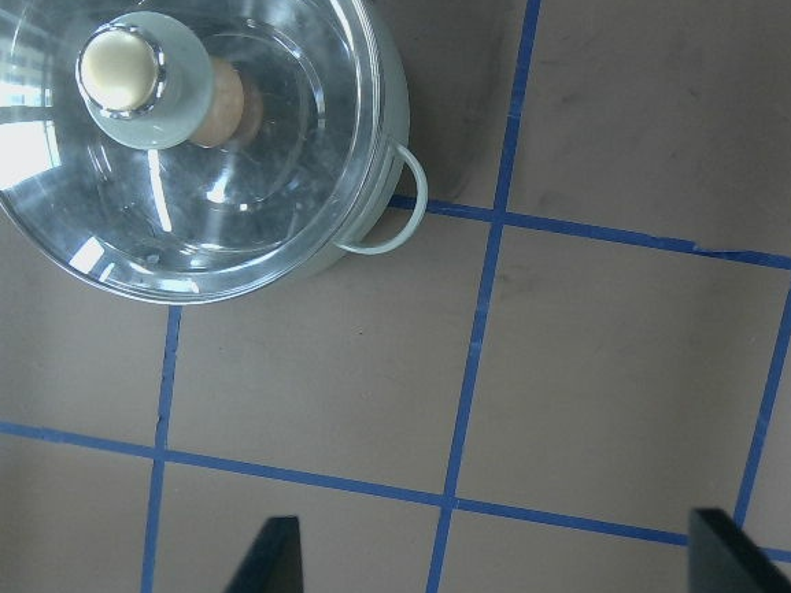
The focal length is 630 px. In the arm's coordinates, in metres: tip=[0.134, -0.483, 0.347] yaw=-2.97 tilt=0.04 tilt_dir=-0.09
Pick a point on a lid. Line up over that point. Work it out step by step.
Lid: at (189, 106)
Where the gripper would land: (476, 328)
Error right in the image ≈ -0.146 m
Error up in the image ≈ 0.142 m
Image right, in the arm's axes = (cos(yaw), sin(yaw)) = (cos(-2.97), sin(-2.97)) = (-0.985, -0.171)
Image up, in the arm's axes = (-sin(yaw), cos(yaw)) = (0.171, -0.985)
Move = error right · image right + error up · image up = -0.146 · (-0.985, -0.171) + 0.142 · (0.171, -0.985) = (0.168, -0.115) m
Target = tip + move = (0.134, -0.483) + (0.168, -0.115) = (0.302, -0.598) m
Distance to move = √(0.168² + (-0.115)²) = 0.204 m
Lined up before moving (within 0.02 m)? 0.204 ≥ 0.02, so no
